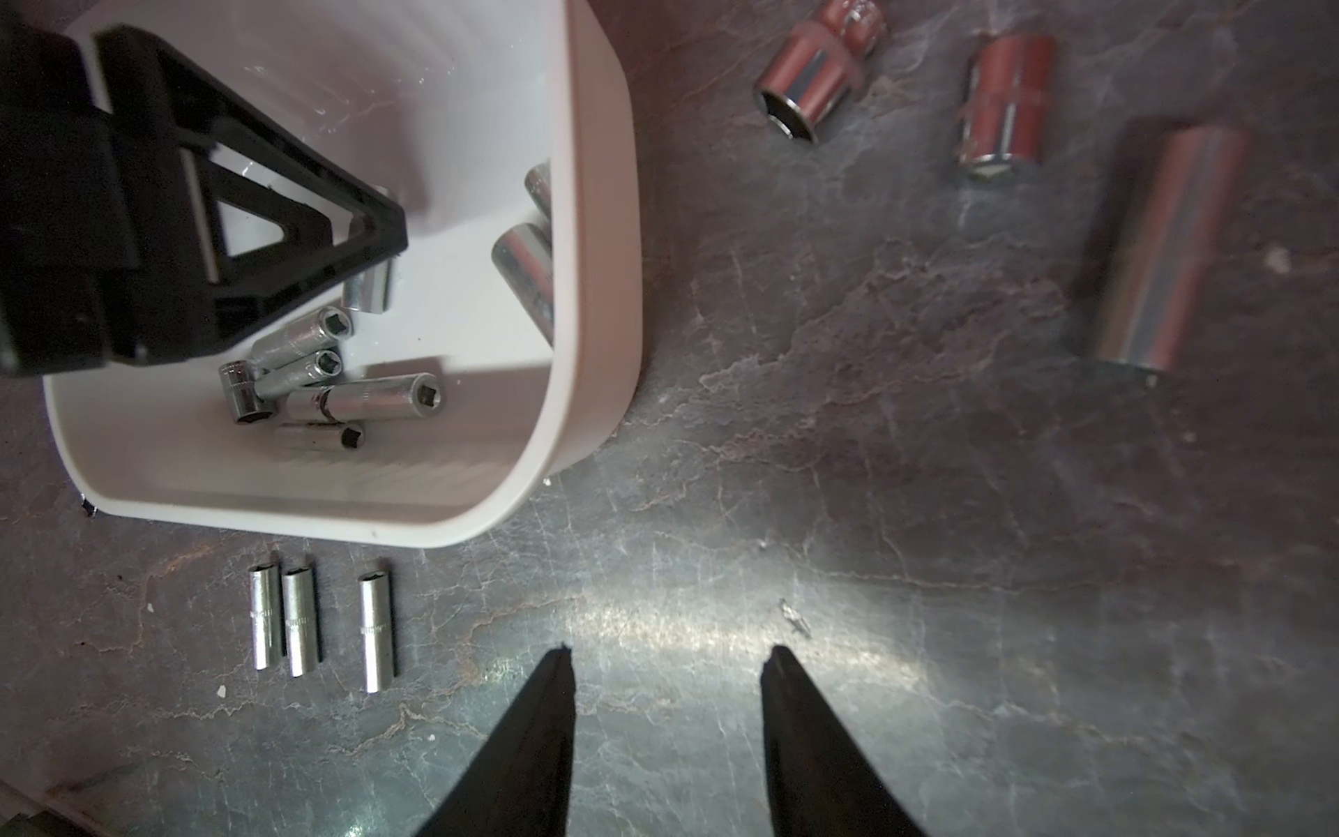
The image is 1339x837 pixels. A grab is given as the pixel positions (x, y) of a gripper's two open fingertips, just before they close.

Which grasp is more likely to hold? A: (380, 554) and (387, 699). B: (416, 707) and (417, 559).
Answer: A

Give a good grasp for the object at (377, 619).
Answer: [[352, 633], [422, 619]]

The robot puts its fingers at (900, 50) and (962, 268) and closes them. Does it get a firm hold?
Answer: No

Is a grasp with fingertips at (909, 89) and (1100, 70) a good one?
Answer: Yes

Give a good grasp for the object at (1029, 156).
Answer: [[906, 139], [1091, 119]]

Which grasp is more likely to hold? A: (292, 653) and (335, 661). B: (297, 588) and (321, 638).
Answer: A

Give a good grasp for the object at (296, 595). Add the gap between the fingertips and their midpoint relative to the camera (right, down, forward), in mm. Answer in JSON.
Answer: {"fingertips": [[305, 533], [315, 697]], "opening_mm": 77, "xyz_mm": [-172, 93, 231]}

